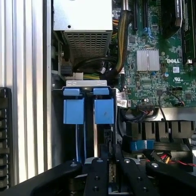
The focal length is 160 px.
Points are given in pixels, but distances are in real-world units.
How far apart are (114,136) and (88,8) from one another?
14.3 centimetres

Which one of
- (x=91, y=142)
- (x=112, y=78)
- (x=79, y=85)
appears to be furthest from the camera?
(x=112, y=78)

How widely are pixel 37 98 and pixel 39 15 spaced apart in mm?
178

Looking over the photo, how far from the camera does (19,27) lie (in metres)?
0.340

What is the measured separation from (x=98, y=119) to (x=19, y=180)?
0.262m

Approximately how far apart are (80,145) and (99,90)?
0.259ft

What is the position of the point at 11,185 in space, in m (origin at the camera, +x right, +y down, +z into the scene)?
(-0.166, 0.168, 0.304)

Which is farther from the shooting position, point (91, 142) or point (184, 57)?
point (184, 57)

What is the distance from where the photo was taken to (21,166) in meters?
0.324

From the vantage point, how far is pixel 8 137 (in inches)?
12.04

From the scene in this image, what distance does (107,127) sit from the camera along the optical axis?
0.180 metres

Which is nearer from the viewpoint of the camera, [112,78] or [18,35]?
[112,78]

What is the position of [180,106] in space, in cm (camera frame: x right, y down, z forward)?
(16.2, 1.7, 31.5)

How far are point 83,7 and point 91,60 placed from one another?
0.251ft

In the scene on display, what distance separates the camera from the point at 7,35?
338mm

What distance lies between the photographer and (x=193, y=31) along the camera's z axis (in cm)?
30.9

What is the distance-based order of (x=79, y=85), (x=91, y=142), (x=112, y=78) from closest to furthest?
(x=79, y=85)
(x=91, y=142)
(x=112, y=78)

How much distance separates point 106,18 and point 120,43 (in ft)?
0.245

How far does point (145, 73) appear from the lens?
1.048 feet

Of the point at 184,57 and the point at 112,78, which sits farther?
the point at 184,57

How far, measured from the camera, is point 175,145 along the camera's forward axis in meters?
0.233

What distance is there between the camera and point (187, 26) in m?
0.311

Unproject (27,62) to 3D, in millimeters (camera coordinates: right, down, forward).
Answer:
(-149, -75, 337)
